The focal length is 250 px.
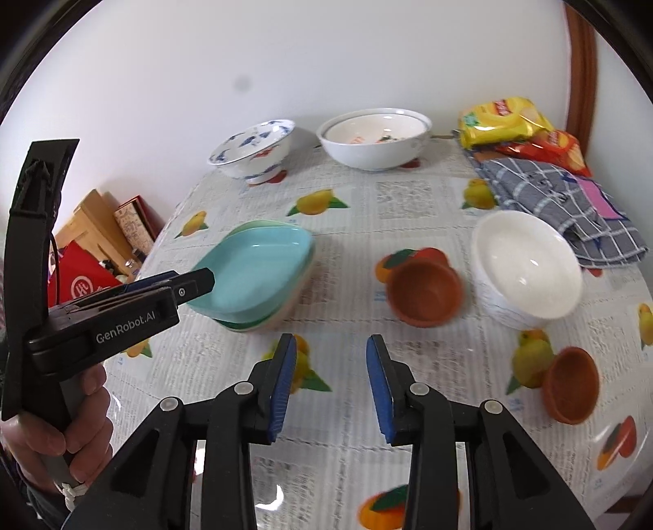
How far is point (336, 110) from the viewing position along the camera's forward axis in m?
0.446

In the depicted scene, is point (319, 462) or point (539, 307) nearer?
point (319, 462)

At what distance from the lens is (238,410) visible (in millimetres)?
67

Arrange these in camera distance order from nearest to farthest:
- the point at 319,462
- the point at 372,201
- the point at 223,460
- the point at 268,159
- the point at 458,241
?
the point at 223,460, the point at 319,462, the point at 458,241, the point at 372,201, the point at 268,159

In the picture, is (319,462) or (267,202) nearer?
(319,462)

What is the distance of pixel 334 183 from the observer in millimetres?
388

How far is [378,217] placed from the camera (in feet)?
1.049

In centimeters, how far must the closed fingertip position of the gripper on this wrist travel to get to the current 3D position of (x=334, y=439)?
11.0

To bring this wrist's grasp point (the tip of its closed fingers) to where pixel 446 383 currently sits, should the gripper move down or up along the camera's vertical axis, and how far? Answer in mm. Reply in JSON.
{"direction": "down", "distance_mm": 54}

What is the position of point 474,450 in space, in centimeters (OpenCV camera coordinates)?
(4.0, 4.8, 5.0)

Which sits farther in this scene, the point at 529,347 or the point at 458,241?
the point at 458,241

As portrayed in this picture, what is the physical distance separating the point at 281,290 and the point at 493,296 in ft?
0.597

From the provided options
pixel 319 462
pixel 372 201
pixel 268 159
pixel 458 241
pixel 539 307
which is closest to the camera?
pixel 319 462

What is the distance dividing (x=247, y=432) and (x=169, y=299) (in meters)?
0.075

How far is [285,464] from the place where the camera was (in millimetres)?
171

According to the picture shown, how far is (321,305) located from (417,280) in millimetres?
100

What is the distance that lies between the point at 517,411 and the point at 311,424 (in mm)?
183

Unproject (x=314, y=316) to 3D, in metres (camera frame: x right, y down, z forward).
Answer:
(-0.017, 0.039, 0.255)

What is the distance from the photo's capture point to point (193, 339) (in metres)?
0.268

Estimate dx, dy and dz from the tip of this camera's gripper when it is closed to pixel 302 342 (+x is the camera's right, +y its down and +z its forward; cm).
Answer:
(-3.0, 2.7, 11.1)

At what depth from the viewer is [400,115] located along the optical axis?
399mm

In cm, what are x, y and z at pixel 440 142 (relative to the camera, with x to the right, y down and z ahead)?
(21.8, -27.2, 42.0)

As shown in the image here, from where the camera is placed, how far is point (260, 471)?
0.168 m

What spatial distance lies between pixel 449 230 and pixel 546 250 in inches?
4.94

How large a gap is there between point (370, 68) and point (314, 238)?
0.380 meters

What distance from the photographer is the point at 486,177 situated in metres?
0.310

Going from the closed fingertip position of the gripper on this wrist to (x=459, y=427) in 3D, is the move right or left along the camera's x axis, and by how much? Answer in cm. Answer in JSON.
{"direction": "right", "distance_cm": 3.6}
